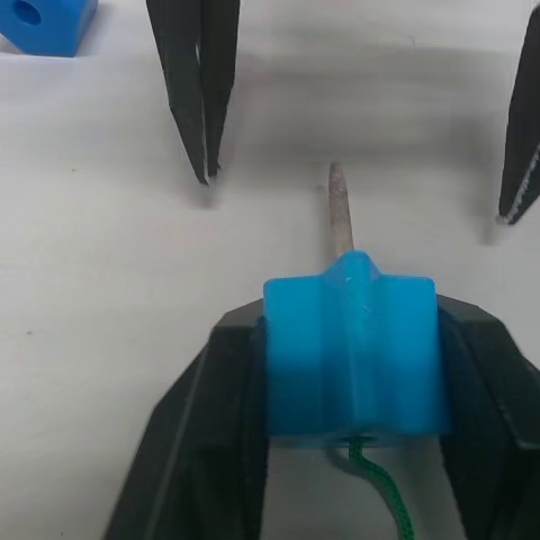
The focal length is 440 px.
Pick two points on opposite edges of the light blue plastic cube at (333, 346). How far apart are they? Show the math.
Physical size ≈ 3.1 cm
Opposite edges: (267, 351), (439, 339)
Apparent size = √((439 - 267)² + (351 - 339)²) = 172 px
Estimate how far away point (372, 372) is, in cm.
7.2
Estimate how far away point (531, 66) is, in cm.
10.0
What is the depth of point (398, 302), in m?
0.079
